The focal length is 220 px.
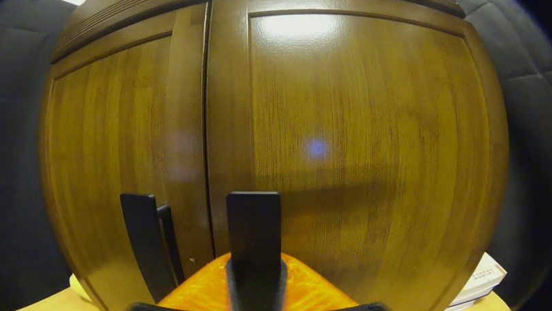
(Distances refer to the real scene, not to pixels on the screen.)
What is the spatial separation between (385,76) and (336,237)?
0.16m

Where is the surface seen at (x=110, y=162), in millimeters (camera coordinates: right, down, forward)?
(-171, 7, 179)

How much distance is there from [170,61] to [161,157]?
0.10m

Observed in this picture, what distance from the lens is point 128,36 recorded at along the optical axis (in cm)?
16.5

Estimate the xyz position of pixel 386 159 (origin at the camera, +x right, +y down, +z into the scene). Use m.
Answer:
(0.092, 0.003, 0.164)

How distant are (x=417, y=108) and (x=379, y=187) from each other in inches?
3.41

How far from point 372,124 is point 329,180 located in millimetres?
62

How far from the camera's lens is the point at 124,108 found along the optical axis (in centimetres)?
17.4

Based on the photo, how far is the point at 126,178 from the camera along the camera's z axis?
17.9 cm

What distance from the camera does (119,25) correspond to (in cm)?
16.2

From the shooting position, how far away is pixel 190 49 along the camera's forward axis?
16.3cm

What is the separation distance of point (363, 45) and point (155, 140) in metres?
0.21

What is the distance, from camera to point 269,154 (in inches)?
6.55

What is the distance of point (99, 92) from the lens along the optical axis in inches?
6.82

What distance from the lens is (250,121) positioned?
0.541ft

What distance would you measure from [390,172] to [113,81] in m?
0.29

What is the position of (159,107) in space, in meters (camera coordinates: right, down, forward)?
(-0.103, -0.050, 0.171)

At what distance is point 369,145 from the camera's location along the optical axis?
6.44 inches
